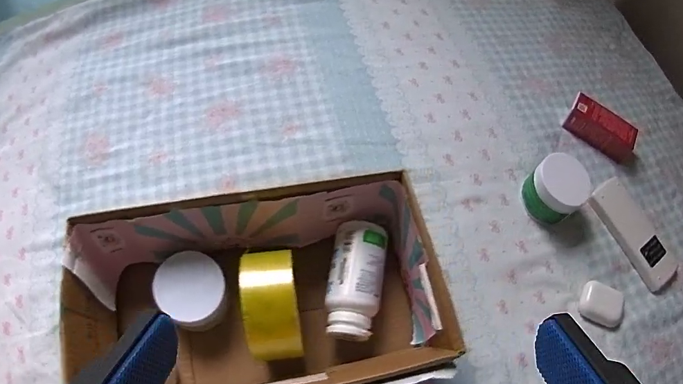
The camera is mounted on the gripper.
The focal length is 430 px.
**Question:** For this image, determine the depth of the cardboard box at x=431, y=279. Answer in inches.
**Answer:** I'd say 13.4 in.

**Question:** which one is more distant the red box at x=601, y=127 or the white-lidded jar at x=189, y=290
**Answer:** The red box.

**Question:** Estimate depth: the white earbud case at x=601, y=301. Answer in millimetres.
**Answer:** 418 mm.

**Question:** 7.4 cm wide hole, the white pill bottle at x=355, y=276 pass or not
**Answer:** Yes.

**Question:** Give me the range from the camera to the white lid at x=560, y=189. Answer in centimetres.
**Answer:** The depth is 44.1 cm.

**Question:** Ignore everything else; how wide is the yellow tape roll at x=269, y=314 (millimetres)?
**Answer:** It measures about 47 mm.

